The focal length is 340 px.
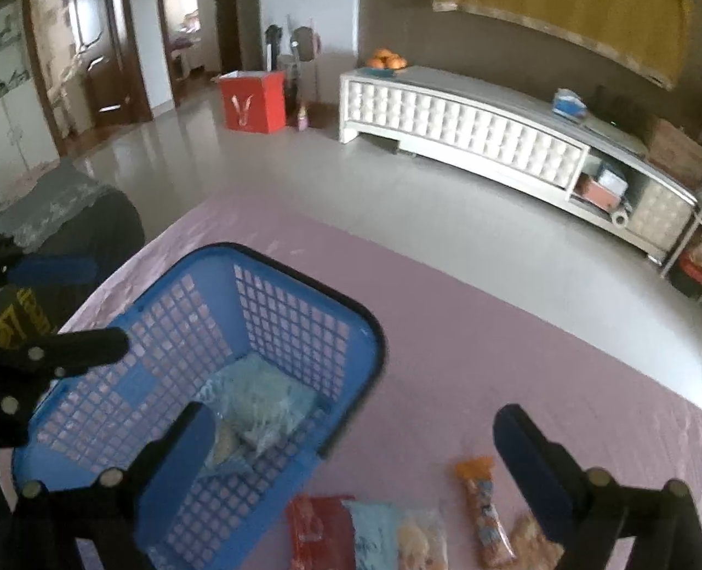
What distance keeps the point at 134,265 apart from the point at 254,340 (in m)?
0.256

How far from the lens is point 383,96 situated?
1.329 metres

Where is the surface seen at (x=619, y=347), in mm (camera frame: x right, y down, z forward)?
(888, 190, 831)

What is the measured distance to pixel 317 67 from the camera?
1.624m

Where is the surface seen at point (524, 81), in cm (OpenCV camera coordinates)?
(79.5, -96.4, 119.6)

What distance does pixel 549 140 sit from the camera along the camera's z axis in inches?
42.42

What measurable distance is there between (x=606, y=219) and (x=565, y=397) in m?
1.281

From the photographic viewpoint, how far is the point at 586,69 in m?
0.972

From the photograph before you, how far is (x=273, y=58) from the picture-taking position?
1.571m

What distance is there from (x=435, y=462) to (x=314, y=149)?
154.9cm

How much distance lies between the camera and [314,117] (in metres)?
1.756

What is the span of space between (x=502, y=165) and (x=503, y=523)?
1372mm

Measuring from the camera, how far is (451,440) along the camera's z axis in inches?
10.57

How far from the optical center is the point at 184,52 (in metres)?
2.427

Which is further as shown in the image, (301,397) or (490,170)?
(490,170)

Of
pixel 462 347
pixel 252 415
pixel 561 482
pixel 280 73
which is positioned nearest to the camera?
pixel 561 482

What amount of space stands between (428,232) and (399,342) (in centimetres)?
87.9

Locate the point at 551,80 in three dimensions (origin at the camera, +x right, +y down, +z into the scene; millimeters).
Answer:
(900, -951, 1117)

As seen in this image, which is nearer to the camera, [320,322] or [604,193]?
[320,322]

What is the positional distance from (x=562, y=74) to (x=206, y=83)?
2.933 m

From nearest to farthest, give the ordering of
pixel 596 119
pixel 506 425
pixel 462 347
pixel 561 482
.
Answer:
pixel 561 482 → pixel 506 425 → pixel 462 347 → pixel 596 119

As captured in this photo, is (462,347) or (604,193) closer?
(462,347)

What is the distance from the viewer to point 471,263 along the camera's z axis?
1.059 meters
